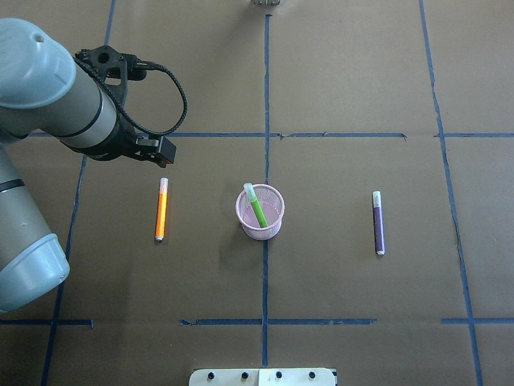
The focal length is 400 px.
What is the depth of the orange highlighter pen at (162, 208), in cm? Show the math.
Real size ≈ 13.7 cm
Opposite edges: (159, 240), (165, 177)
Apparent size = √((165 - 159)² + (240 - 177)²) = 63 px
Distance from the camera = focal length × real size / apparent size = 400 × 13.7 / 63 = 87.0 cm
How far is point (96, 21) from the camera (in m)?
1.01
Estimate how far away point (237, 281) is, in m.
0.78
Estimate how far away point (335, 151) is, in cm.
88.6
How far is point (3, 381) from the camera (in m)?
0.71
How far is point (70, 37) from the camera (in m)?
0.99
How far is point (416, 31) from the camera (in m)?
1.00
